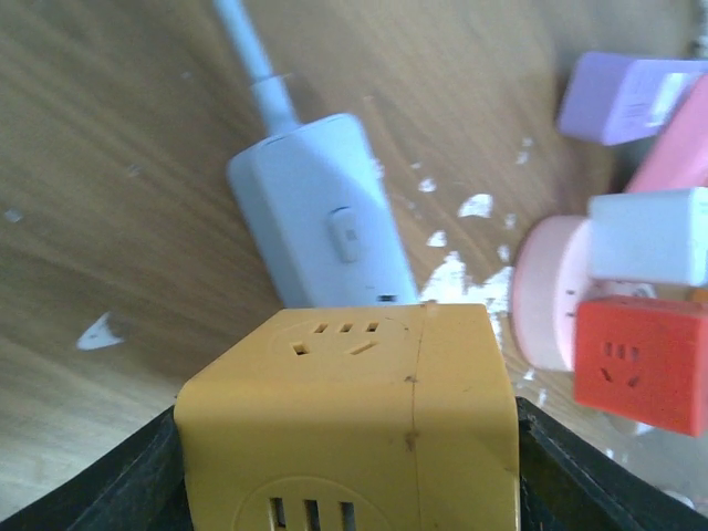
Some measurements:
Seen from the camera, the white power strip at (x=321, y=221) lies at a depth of 141 mm.
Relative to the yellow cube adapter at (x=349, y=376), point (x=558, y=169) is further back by 207 mm.
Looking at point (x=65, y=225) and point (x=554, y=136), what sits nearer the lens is point (x=65, y=225).
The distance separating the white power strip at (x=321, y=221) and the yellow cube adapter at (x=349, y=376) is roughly 75 mm.
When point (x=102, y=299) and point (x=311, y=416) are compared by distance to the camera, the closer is point (x=311, y=416).
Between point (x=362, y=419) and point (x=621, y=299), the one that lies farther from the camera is point (x=621, y=299).
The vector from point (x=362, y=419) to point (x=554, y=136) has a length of 268 mm.
